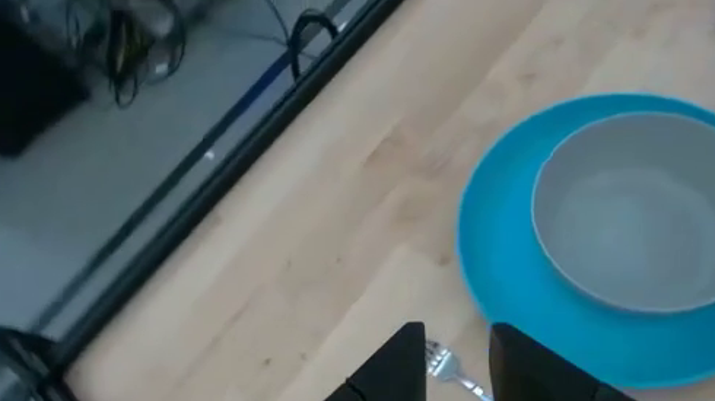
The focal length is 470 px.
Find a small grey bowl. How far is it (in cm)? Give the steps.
Location: (654, 197)
Opposite edges: (655, 113), (655, 311)
Size in pixels = 311 - 113 = 198 px
Real size ≈ 14.9 cm
Depth = focal length × real size / size in pixels = 470 × 14.9 / 198 = 35.4 cm
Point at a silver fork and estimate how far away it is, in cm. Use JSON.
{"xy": [444, 365], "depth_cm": 37.9}
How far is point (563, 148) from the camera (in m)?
0.362
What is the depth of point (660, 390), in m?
0.336
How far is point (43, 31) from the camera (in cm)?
206.9
